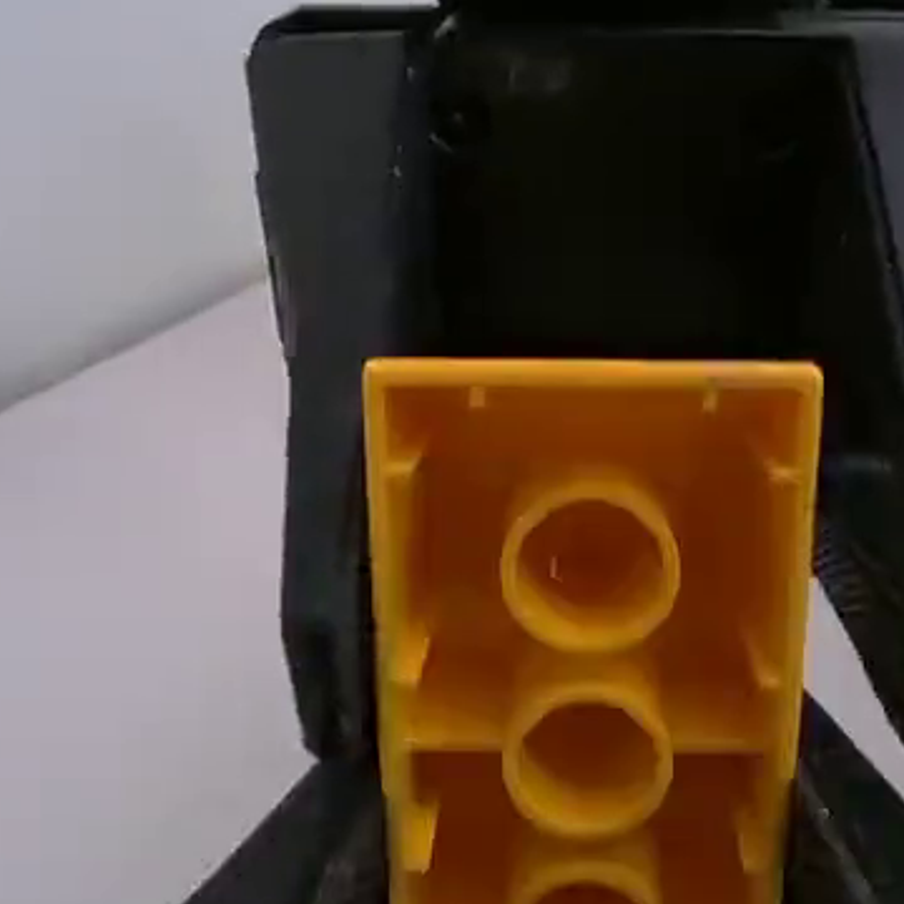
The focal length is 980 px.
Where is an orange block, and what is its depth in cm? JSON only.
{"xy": [593, 681], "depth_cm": 7.1}
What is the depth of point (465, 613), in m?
0.08
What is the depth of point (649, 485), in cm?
7.3
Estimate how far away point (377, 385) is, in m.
0.07
